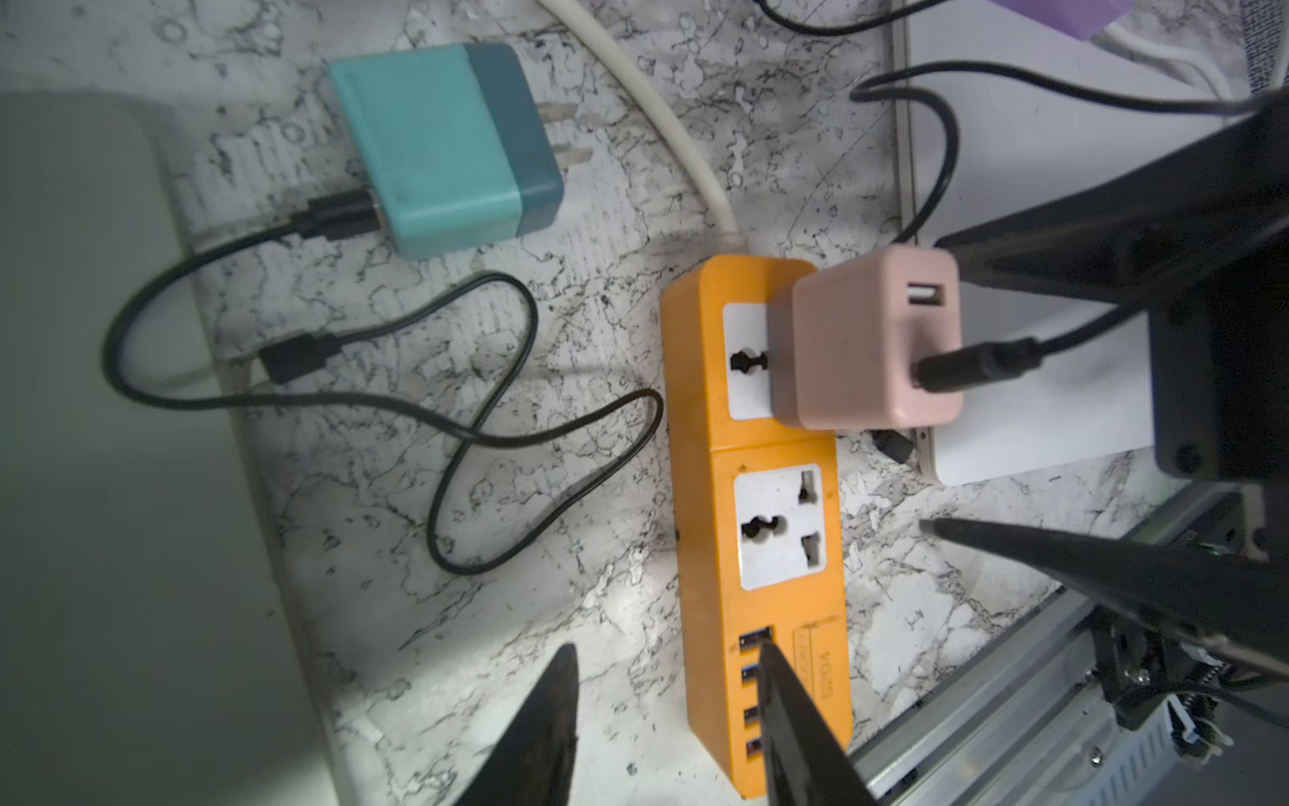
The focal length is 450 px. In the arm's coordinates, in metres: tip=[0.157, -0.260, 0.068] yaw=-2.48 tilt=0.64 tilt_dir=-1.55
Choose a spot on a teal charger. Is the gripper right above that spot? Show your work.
Teal charger: at (446, 146)
Spot straight below the gripper: (589, 581)
Error right in the image: about -0.042 m
Error up in the image: about 0.110 m
Image right, in the arm's axes = (cos(yaw), sin(yaw)) = (cos(-2.48), sin(-2.48)) = (-0.789, -0.614)
Image up, in the arm's axes = (-sin(yaw), cos(yaw)) = (0.614, -0.789)
Move = error right * image right + error up * image up = -0.042 * (-0.789, -0.614) + 0.110 * (0.614, -0.789) = (0.101, -0.061) m
Target = tip + move = (0.157, -0.260) + (0.101, -0.061) = (0.258, -0.321) m
Length of the move = sqrt(0.101^2 + (-0.061)^2) = 0.118 m
Lined up (within 0.02 m)? 0.118 >= 0.02, so no
